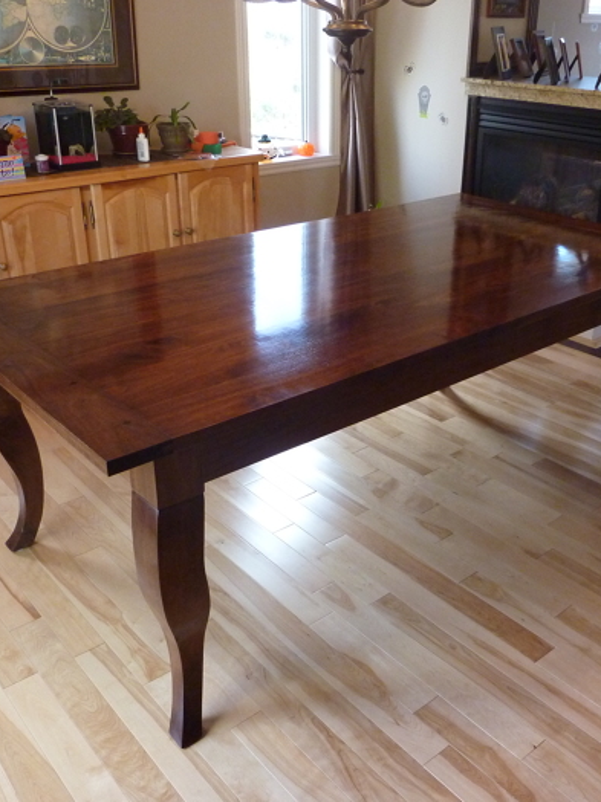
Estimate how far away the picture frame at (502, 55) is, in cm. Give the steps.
Edge pixels: (497, 26), (505, 78)
True size ≈ 27.6 cm
Size in pixels = √((505 - 497)² + (78 - 26)²) = 53 px
Focal length ≈ 770 px
Distance = focal length × true size / size in pixels = 770 × 27.6 / 53 = 401.0 cm
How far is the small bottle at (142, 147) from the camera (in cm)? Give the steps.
Edge pixels: (141, 126), (143, 162)
True size ≈ 15.4 cm
Size in pixels = √((143 - 141)² + (162 - 126)²) = 36 px
Distance = focal length × true size / size in pixels = 770 × 15.4 / 36 = 329.4 cm
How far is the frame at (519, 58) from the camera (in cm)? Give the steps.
Edge pixels: (518, 37), (523, 78)
True size ≈ 22.9 cm
Size in pixels = √((523 - 518)² + (78 - 37)²) = 41 px
Distance = focal length × true size / size in pixels = 770 × 22.9 / 41 = 430.1 cm
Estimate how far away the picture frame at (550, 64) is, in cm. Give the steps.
Edge pixels: (549, 36), (553, 85)
True size ≈ 23.6 cm
Size in pixels = √((553 - 549)² + (85 - 36)²) = 49 px
Distance = focal length × true size / size in pixels = 770 × 23.6 / 49 = 370.9 cm
